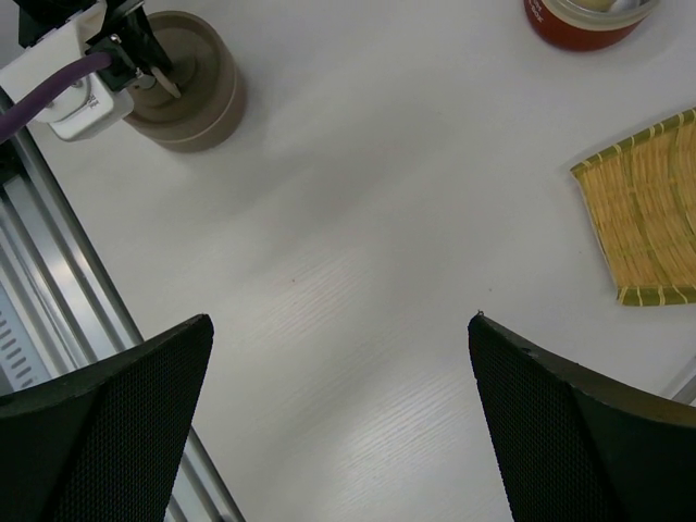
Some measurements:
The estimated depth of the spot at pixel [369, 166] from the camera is 41.4 centimetres.
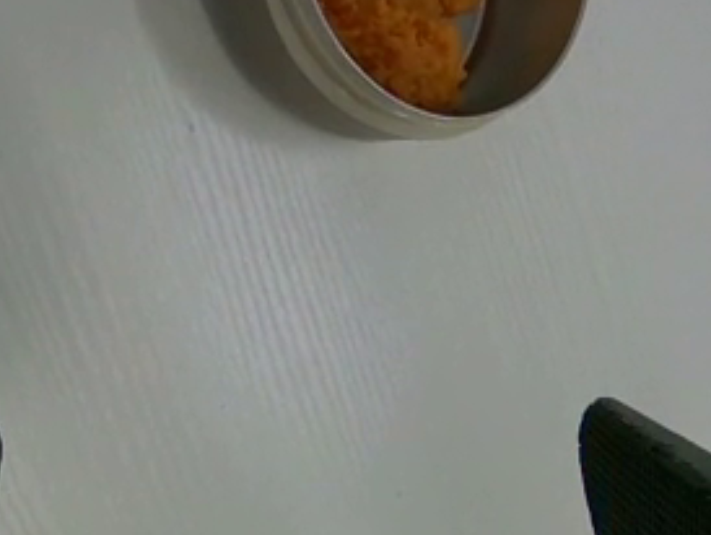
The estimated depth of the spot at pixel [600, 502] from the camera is 14.3 centimetres.
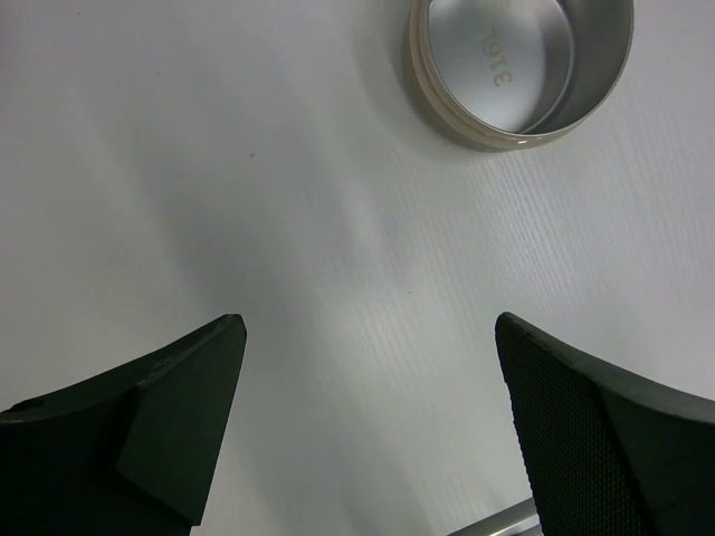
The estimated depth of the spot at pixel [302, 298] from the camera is 27.8 centimetres.
